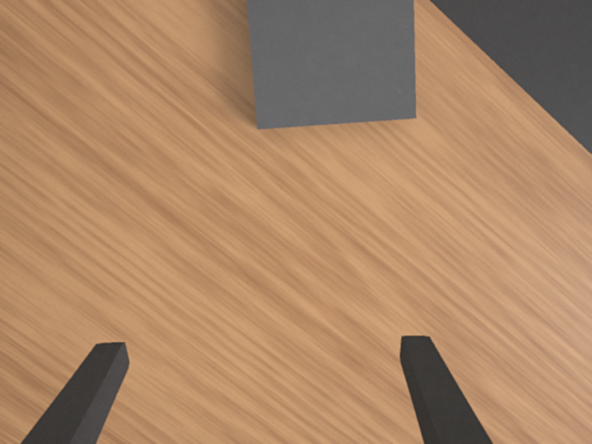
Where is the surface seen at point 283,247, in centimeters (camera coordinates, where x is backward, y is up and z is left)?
(-17.7, -1.0, 0.5)

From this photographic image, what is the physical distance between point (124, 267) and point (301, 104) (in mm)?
91

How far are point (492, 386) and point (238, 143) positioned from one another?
14.0cm

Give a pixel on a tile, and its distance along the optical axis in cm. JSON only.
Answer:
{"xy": [332, 61], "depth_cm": 15.7}

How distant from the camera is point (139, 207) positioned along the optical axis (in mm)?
173

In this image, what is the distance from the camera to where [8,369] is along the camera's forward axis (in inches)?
7.25

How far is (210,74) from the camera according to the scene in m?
0.165

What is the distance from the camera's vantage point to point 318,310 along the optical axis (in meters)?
0.182

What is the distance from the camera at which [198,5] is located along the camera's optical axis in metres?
0.161

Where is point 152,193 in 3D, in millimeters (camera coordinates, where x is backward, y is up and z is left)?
(-172, 11, 53)

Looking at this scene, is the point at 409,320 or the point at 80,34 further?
the point at 409,320

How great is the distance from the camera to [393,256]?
0.178m

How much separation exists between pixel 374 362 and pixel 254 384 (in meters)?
0.049

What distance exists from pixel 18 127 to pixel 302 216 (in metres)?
0.108

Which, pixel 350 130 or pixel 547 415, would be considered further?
pixel 547 415

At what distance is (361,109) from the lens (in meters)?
0.160

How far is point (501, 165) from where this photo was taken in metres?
0.173

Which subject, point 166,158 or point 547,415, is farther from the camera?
point 547,415
